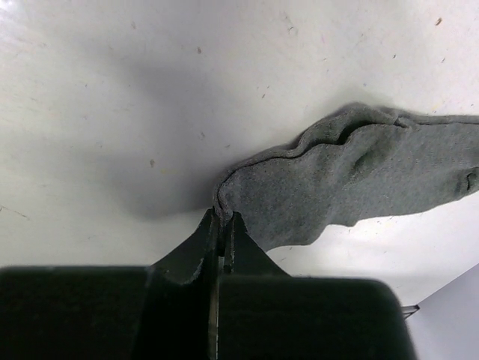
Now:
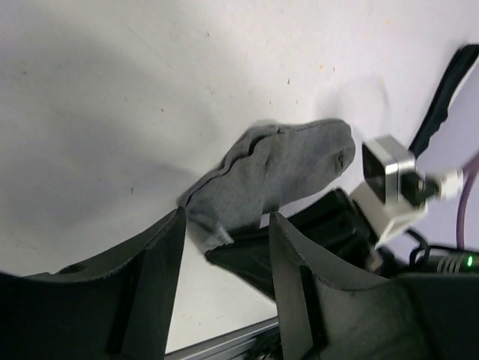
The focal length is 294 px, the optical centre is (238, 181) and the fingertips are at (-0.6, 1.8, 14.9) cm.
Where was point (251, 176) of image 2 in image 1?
[330, 172]
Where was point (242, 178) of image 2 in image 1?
[316, 171]
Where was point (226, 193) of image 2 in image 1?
[287, 183]
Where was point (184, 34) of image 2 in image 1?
out of view
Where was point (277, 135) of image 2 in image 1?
[392, 127]
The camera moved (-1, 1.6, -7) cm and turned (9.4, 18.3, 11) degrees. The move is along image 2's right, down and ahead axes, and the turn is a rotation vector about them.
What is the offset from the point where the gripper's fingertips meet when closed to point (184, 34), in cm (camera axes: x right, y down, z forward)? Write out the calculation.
Same point in image 1: out of view, so can't triangulate
Estimated depth ≈ 15.0 cm
Right of the camera = (x - centre x) × depth / focal length = (184 - 238) × 15.0 / 294 = -2.8 cm
Down from the camera = (y - centre y) × depth / focal length = (34 - 181) × 15.0 / 294 = -7.5 cm
Offset = (right, down, depth) - fingertips = (-2.8, -7.5, 15.0) - (-0.6, 1.8, 14.9) = (-2.2, -9.3, 0.1) cm
Between the fingers? no
